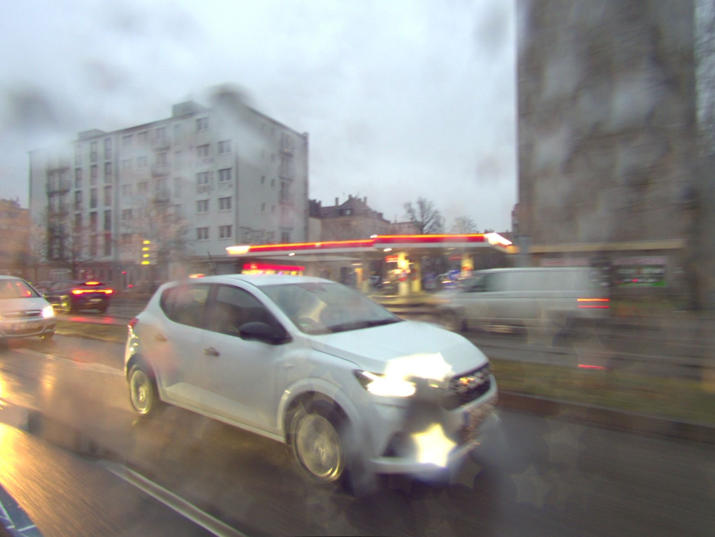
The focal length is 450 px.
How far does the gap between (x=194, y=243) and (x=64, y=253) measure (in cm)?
2223

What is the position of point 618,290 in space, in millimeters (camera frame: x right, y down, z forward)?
(7011, 572, 12205)

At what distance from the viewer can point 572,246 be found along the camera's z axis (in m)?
37.7

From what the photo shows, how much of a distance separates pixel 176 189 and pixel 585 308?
44.0m

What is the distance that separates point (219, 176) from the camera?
146 feet

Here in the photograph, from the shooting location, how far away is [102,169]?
172ft

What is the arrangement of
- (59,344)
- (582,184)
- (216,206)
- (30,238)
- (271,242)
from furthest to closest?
(30,238), (271,242), (216,206), (582,184), (59,344)

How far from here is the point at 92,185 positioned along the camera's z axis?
53.1 meters

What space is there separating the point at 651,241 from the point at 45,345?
3940 cm

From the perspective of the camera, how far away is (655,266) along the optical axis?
117 ft

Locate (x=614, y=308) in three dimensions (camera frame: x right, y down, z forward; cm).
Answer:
(683, 102, 1210)

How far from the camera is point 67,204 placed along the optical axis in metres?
55.2

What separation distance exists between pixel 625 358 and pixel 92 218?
2279 inches

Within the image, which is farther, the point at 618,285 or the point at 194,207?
the point at 194,207

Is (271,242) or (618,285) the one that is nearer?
(618,285)

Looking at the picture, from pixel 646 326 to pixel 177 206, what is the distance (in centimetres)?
3442

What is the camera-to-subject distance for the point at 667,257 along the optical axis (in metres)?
35.3

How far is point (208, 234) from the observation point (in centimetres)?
4481

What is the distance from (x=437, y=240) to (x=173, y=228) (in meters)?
29.8

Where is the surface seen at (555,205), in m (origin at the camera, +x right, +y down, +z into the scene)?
(16.90, -5.26, 38.70)

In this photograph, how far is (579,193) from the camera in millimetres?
37905

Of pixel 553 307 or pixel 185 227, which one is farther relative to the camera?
pixel 185 227

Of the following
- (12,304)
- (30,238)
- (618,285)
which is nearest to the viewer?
(12,304)
